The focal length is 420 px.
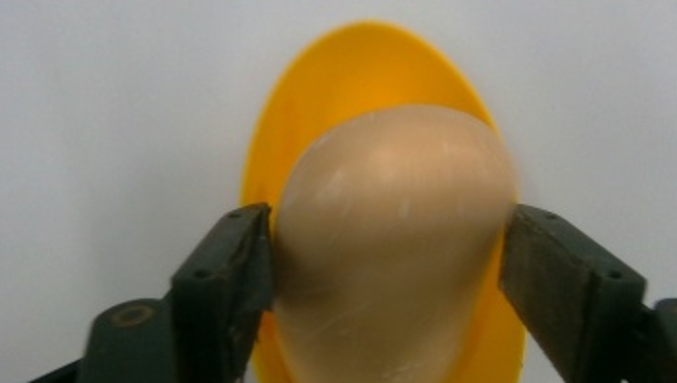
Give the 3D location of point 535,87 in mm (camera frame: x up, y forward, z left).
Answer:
(41, 164, -78)

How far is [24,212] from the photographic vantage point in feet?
0.51

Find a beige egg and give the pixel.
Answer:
(389, 262)

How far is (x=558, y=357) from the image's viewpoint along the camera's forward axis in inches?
3.04

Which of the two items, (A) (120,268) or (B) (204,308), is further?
(A) (120,268)

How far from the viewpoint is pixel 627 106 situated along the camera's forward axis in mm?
164

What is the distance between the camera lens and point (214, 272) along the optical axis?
0.215 feet

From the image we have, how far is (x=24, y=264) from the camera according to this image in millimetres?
154

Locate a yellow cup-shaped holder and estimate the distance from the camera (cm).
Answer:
[366, 68], 15.6 cm

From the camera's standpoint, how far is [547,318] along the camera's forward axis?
8.1 cm

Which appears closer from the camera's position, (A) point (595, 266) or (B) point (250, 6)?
(A) point (595, 266)

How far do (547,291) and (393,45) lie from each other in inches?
4.26

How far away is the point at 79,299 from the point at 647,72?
0.24 metres

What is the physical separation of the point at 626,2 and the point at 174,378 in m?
0.20

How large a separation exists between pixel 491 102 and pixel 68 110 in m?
0.16

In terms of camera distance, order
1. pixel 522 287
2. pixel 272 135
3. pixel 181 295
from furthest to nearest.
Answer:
pixel 272 135
pixel 522 287
pixel 181 295

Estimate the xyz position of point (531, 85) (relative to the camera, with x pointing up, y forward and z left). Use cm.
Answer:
(4.2, 16.4, -7.6)

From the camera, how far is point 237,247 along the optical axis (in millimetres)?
75

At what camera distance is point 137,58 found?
0.529 feet
